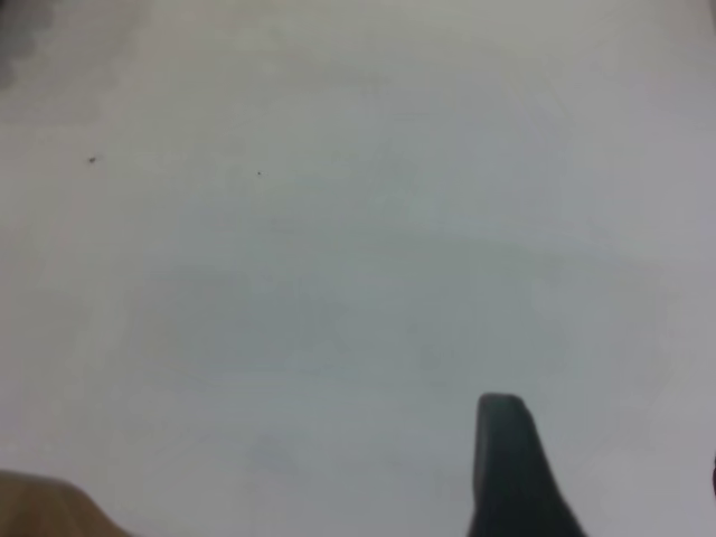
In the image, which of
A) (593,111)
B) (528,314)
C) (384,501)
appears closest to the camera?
(384,501)

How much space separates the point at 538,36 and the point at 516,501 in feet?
1.995

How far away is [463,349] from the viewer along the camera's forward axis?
468 mm

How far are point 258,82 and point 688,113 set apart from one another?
366mm

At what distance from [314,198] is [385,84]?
0.445 ft

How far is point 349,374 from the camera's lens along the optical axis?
459 millimetres

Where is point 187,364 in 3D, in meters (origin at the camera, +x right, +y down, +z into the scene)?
(-0.111, 0.061, 0.461)

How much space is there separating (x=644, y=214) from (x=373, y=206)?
20.8cm

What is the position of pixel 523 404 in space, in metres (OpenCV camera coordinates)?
(0.112, 0.085, 0.448)

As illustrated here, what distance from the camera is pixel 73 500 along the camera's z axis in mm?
419

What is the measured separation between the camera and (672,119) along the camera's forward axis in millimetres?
576

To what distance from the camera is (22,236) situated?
0.511 m

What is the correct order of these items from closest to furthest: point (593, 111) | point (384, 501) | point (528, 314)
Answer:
1. point (384, 501)
2. point (528, 314)
3. point (593, 111)

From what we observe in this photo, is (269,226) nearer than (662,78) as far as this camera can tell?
Yes

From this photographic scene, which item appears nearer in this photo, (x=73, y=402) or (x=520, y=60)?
(x=73, y=402)

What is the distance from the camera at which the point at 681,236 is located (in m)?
0.516

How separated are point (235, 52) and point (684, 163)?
391mm

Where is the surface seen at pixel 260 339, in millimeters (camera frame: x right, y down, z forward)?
(-64, 45, 471)

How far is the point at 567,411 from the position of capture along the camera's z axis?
1.464 feet

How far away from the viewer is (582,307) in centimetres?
48.4

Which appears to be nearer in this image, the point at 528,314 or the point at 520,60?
the point at 528,314

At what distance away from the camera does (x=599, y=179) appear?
54.3 centimetres

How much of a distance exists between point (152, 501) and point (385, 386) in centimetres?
16.1
